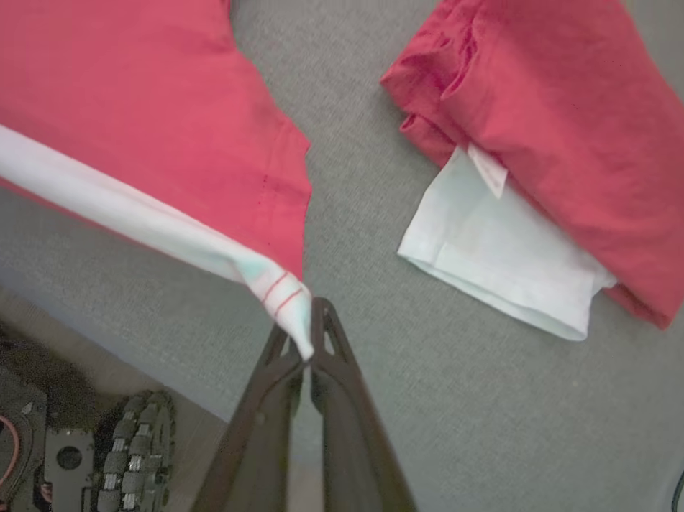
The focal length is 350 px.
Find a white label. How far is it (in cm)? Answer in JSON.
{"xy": [492, 171], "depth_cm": 19.1}
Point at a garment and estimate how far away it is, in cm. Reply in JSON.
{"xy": [523, 76], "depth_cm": 19.1}
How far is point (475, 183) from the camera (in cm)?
20.5
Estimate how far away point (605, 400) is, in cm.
24.6
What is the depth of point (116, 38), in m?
0.165
